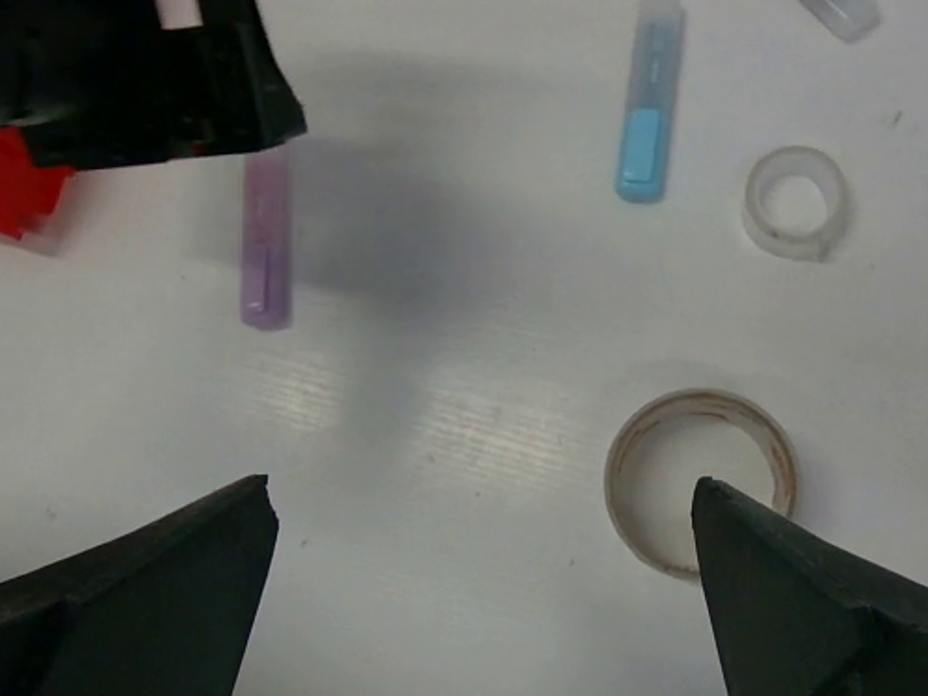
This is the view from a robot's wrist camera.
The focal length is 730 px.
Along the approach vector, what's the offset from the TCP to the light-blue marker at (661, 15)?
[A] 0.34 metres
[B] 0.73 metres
A
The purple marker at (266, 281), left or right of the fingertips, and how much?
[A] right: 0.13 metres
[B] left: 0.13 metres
B
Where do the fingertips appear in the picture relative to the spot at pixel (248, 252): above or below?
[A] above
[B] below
B
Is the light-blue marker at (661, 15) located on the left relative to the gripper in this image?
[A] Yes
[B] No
B
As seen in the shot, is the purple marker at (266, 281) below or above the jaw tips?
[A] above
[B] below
A
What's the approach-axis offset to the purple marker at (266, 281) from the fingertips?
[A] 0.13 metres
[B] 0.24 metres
B
